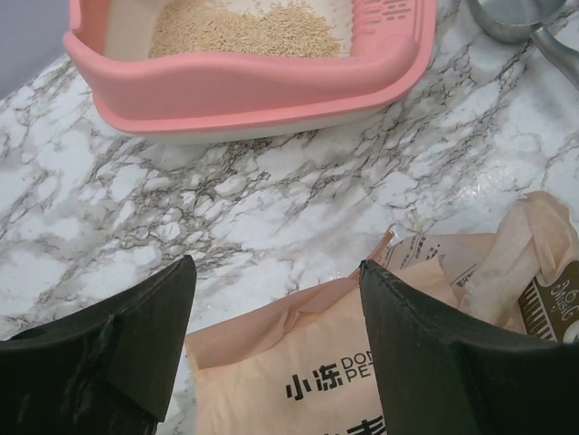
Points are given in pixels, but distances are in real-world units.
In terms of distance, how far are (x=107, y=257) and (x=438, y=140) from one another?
16.36 inches

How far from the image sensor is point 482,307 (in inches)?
6.88

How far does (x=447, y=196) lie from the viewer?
1.211 ft

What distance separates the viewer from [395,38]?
314 mm

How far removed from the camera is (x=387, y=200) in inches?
15.04

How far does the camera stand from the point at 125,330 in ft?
0.288

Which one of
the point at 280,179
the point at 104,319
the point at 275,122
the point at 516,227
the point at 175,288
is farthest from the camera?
the point at 280,179

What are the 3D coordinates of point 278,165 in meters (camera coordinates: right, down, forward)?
(-0.012, -0.060, 0.421)

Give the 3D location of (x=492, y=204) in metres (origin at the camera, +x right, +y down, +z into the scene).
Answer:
(0.205, -0.013, 0.357)

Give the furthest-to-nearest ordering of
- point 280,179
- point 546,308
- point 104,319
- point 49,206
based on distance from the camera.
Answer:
point 49,206
point 280,179
point 546,308
point 104,319

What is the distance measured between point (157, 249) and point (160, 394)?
0.343 metres

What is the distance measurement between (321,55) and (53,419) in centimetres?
44.2

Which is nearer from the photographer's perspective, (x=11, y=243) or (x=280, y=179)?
(x=280, y=179)

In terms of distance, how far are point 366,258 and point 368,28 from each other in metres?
0.222

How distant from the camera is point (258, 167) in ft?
1.396

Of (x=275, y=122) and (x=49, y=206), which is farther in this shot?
(x=49, y=206)

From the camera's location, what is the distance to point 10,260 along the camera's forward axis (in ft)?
1.568

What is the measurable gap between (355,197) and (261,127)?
12.6 centimetres

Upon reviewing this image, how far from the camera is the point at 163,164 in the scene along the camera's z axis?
0.458 m

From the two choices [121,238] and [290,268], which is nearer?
[290,268]

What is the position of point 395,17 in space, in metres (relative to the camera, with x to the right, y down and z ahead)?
(0.098, -0.183, 0.327)

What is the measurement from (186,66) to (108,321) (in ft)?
0.880

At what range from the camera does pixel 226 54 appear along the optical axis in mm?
299
